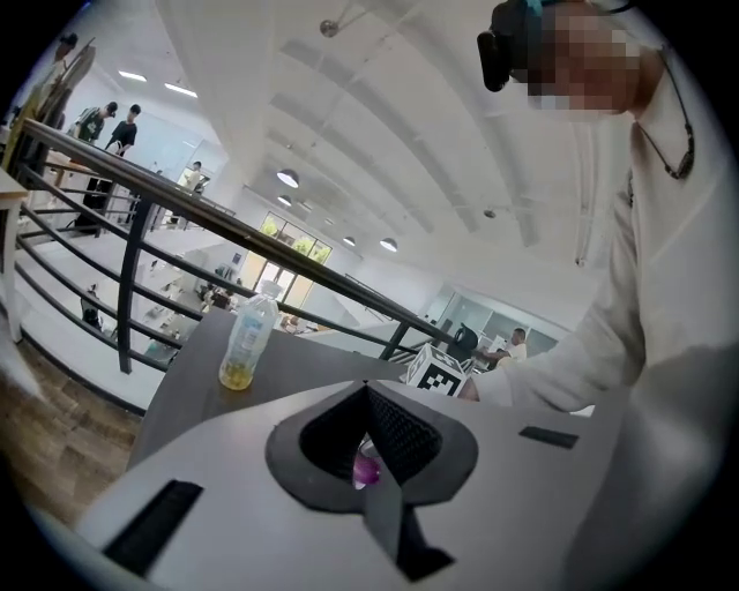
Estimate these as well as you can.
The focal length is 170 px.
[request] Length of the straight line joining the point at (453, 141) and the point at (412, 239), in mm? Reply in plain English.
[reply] In the real scene, the point at (453, 141) and the point at (412, 239) are separated by 4102 millimetres, point to point.
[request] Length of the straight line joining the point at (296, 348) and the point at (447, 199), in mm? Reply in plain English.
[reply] In the real scene, the point at (296, 348) and the point at (447, 199) are separated by 4255 millimetres, point to point.
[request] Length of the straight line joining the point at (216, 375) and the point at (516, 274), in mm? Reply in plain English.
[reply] In the real scene, the point at (216, 375) and the point at (516, 274) are separated by 4723 millimetres, point to point.
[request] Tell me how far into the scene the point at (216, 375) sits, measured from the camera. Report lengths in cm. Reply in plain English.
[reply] The camera is separated from the point at (216, 375) by 26.9 centimetres.
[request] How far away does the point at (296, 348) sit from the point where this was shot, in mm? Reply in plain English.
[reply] The camera is separated from the point at (296, 348) by 556 millimetres.
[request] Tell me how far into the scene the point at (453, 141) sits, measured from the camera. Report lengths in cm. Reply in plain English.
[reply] From the lens, the point at (453, 141) is about 214.6 centimetres away.
